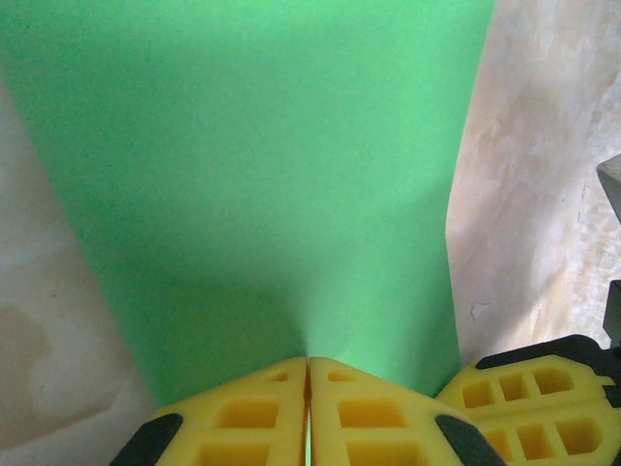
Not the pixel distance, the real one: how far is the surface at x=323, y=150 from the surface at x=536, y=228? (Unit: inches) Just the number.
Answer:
5.5
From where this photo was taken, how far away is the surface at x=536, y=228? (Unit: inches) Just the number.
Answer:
7.0
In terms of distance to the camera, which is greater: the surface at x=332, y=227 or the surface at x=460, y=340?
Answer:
surface at x=460, y=340
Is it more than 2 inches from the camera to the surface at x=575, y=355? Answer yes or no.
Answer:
yes
